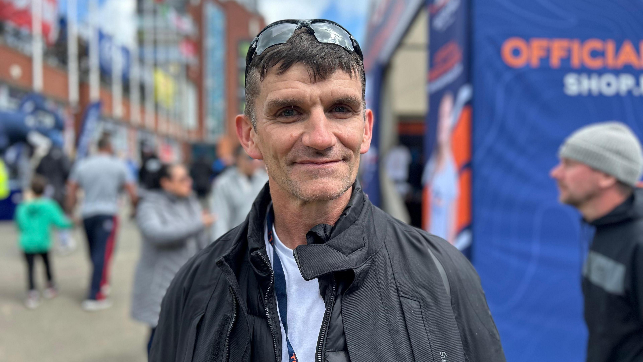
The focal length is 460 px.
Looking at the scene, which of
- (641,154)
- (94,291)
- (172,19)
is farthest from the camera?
(172,19)

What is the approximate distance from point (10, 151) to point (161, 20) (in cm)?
3058

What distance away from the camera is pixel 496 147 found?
3.30 metres

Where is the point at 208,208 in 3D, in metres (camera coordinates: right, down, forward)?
(-3.34, 0.82, 13.58)

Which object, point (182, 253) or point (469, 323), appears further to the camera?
point (182, 253)

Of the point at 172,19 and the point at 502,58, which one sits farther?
the point at 172,19

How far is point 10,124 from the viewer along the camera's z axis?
11.8 meters

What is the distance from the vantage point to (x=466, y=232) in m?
3.39

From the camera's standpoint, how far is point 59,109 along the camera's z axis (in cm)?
1795

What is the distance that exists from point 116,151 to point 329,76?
21645 millimetres

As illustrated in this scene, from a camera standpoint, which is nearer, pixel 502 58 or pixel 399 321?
pixel 399 321

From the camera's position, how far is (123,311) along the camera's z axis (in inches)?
213

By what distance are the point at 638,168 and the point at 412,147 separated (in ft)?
26.6

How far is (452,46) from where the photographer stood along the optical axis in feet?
11.7

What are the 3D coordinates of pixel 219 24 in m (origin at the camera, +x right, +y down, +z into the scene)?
(-11.30, -17.30, 51.03)

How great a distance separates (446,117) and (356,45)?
2445 millimetres

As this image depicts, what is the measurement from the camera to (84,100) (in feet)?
68.9

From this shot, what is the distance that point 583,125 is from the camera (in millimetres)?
3344

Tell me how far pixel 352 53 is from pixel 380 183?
6.56m

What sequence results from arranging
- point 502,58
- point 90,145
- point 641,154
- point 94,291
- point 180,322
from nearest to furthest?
point 180,322 → point 641,154 → point 502,58 → point 94,291 → point 90,145

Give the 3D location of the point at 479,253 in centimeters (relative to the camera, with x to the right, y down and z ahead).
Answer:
(114, 53, 334)

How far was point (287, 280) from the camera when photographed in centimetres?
136

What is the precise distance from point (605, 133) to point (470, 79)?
1133 mm
